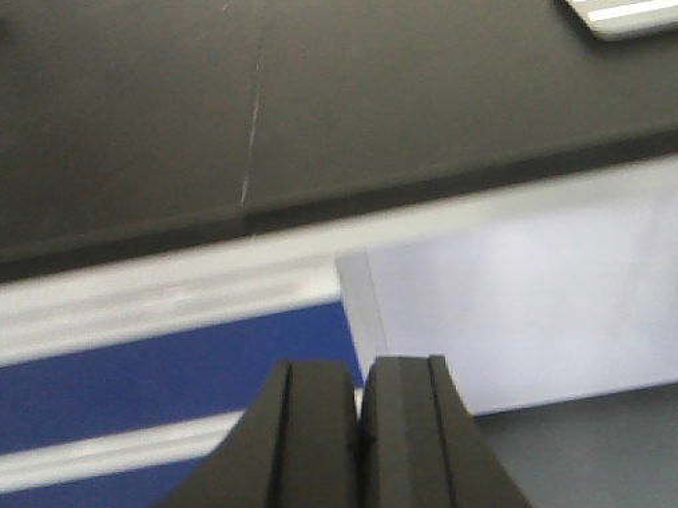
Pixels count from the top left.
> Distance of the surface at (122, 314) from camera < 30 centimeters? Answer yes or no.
No
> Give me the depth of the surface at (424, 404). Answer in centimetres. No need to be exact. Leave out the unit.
10
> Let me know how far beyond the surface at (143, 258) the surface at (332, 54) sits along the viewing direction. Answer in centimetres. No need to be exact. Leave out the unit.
14
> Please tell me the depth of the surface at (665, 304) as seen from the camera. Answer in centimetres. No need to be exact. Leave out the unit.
97
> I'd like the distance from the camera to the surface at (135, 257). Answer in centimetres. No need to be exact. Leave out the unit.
44
